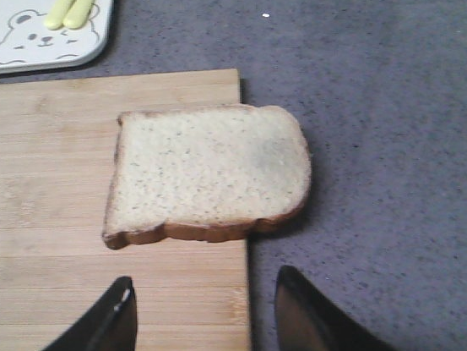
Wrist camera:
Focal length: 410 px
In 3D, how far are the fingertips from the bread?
17.1 cm

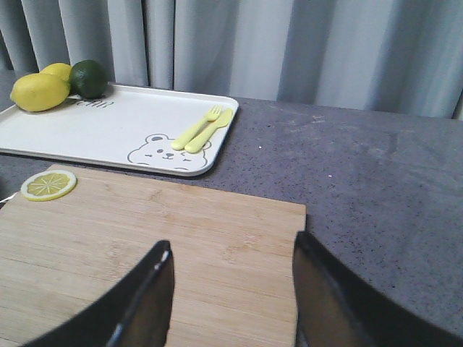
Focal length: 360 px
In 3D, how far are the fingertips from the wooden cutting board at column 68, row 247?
28.1 cm

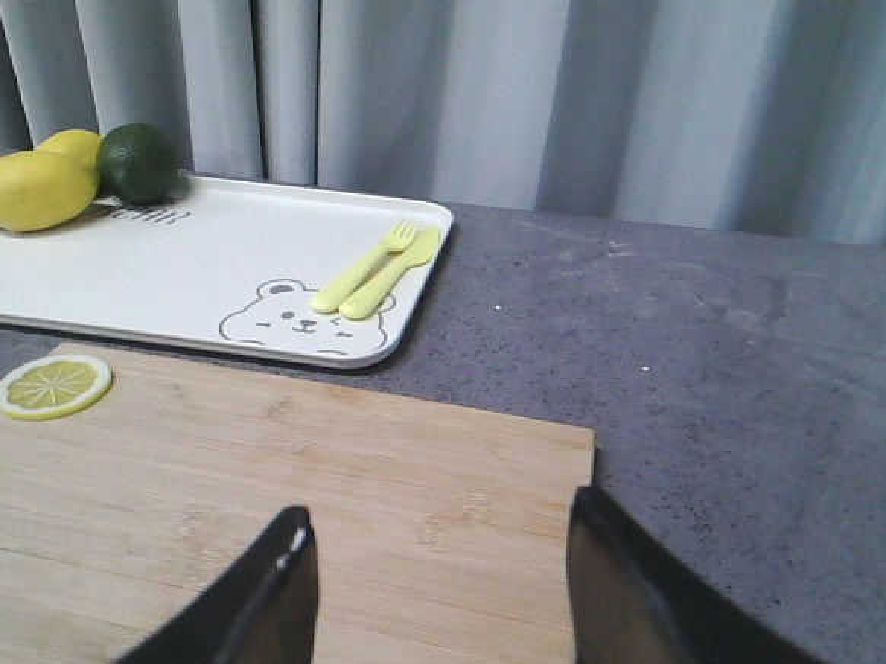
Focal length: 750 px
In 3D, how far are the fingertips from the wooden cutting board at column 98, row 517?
28.1 cm

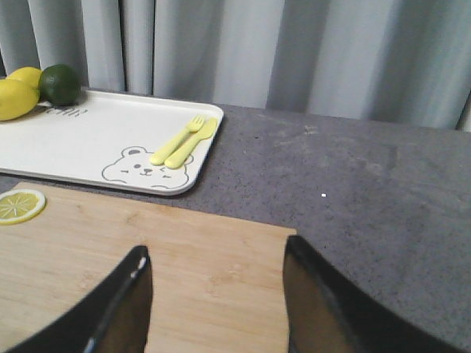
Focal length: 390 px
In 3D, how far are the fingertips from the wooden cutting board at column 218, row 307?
22.9 cm

